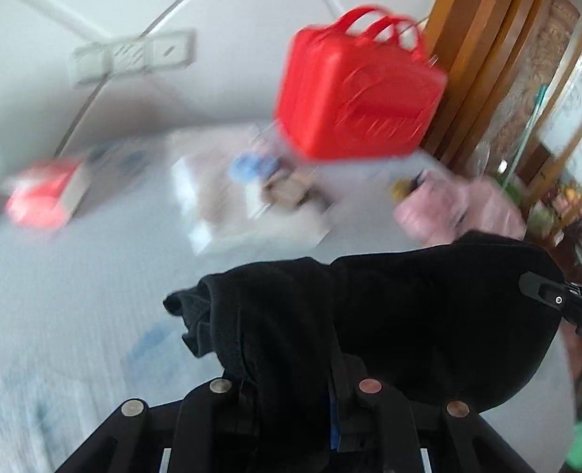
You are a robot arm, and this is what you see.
<question>Estimate depth: pixel x=312, y=54. Use centimeters. Roughly is fine. Number only.</question>
<answer>37</answer>
<question>Estimate depth: pixel x=348, y=200. Use centimeters. Roughly is fine. Number only.</question>
<answer>46</answer>
<question>Estimate depth: pixel x=444, y=162. Use centimeters. Roughly is fine. Number only.</question>
<answer>103</answer>
<question>Estimate depth: pixel x=91, y=374. Use centimeters. Roughly is fine. Number only.</question>
<answer>22</answer>
<question>Estimate depth: pixel x=498, y=64. Use centimeters. Roughly is fine. Number only.</question>
<answer>70</answer>
<question>Estimate depth: pixel x=355, y=125. Use centimeters. Roughly is fine. Number only.</question>
<answer>43</answer>
